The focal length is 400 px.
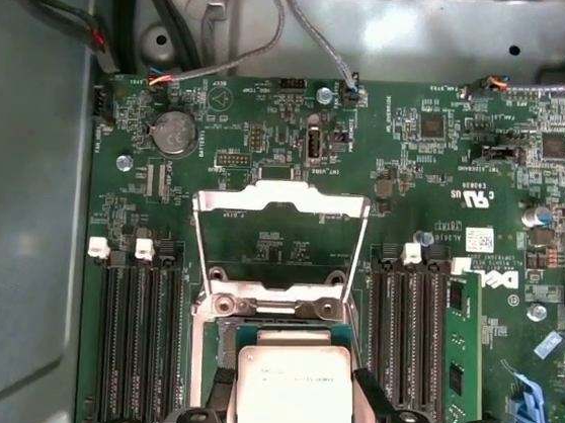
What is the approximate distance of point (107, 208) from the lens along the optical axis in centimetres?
18.8

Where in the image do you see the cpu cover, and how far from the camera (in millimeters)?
(280, 191), 137 millimeters

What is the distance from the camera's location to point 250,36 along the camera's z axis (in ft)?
0.697

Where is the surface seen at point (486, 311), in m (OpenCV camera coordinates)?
(0.095, 0.046, 0.187)

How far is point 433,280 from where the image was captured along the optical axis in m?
0.182

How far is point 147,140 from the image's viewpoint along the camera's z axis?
0.191 metres

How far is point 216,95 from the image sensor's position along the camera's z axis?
0.194m

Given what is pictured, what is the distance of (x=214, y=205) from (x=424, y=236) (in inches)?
3.86

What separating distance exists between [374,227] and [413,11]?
0.119 m

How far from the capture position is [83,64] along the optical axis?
0.602 ft

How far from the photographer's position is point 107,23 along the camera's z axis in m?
0.199

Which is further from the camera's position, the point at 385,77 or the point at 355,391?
the point at 385,77

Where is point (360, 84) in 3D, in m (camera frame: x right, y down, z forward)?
(0.038, -0.061, 0.195)

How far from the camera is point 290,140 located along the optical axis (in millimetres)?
192

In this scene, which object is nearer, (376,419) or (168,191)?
(376,419)

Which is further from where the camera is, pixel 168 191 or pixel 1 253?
pixel 168 191

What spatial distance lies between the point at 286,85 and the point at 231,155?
0.042m

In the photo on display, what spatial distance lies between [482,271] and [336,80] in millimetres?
114
